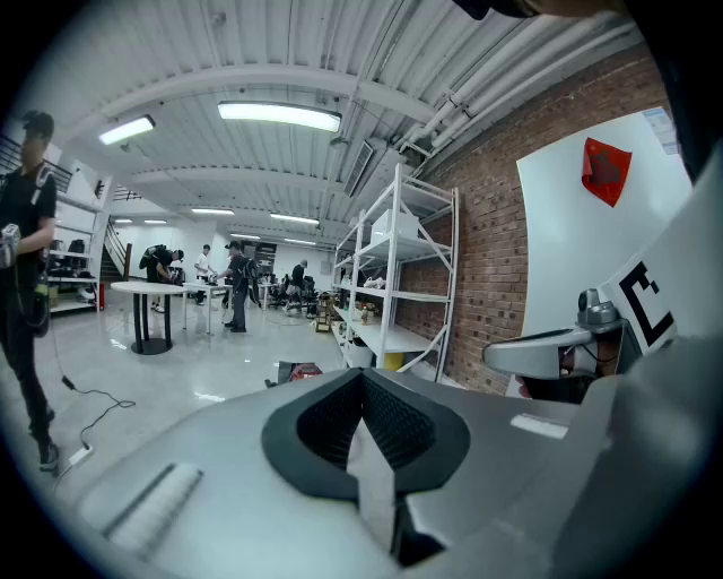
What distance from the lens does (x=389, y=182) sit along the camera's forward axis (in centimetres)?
218.5

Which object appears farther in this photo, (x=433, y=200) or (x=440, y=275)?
(x=440, y=275)

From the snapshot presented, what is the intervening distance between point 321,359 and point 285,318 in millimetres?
2324

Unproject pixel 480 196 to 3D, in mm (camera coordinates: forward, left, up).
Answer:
(1121, -966, 740)

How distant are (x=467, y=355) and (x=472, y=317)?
303mm

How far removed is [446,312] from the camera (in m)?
1.290

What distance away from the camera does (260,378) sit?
4.695 ft

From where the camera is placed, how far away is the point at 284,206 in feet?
13.060

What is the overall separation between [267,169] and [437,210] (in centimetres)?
287.0

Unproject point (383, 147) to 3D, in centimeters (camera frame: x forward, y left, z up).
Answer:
(163.7, -25.5, 161.5)

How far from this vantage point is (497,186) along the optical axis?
0.967m

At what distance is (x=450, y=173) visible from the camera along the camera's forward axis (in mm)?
1429

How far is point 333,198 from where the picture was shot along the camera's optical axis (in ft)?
11.664

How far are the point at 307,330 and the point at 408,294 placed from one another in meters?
2.709

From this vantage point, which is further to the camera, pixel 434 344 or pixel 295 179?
pixel 295 179

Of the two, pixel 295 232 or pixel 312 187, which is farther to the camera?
pixel 295 232

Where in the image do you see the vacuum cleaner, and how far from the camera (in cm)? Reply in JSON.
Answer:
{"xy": [299, 370], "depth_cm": 101.2}

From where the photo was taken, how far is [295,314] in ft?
14.615
